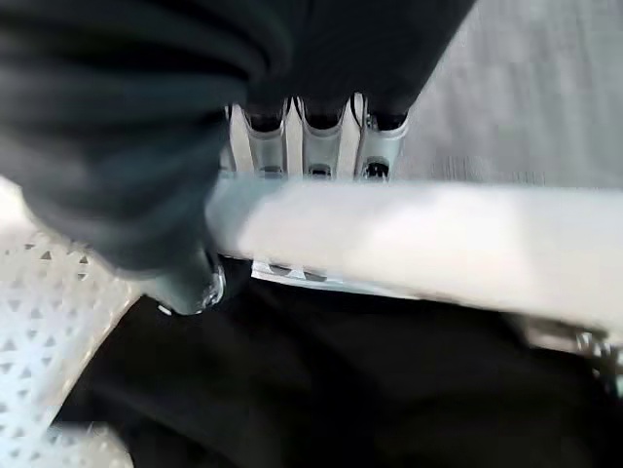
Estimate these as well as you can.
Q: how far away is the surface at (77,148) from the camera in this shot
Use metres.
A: 0.040 m
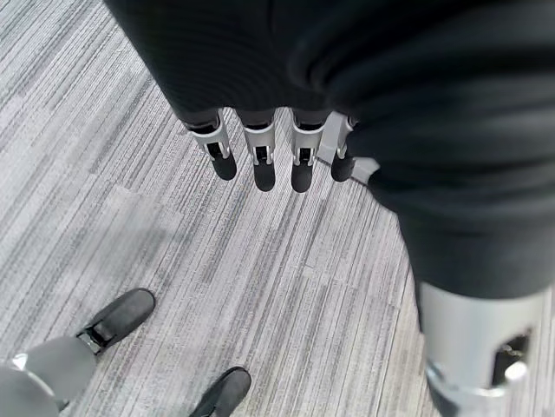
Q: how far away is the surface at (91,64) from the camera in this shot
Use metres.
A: 0.578 m
